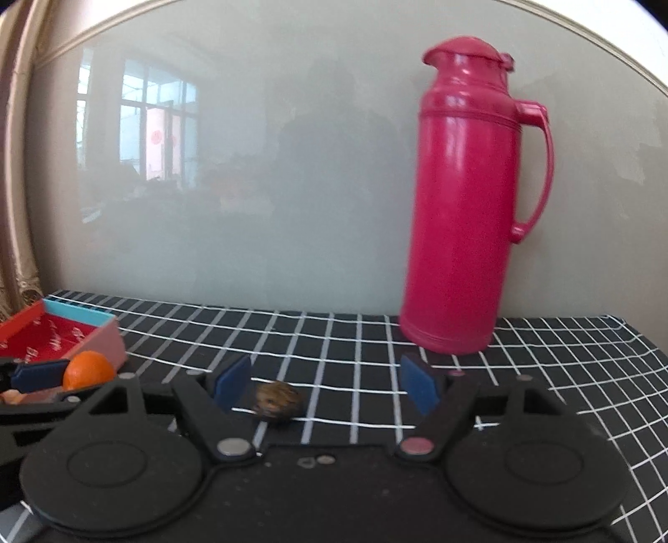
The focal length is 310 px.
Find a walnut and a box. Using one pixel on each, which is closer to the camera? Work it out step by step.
Walnut: pixel (278, 401), depth ≈ 25.1 cm
Box: pixel (63, 338), depth ≈ 31.9 cm
Compare the depths: 25.1 < 31.9
Answer: walnut
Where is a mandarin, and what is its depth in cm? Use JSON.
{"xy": [88, 370], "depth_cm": 14.8}
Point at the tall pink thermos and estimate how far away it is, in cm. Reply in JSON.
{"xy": [468, 201], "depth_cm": 30.8}
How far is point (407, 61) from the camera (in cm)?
34.9
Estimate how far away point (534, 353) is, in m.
0.349
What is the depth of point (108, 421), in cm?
5.5
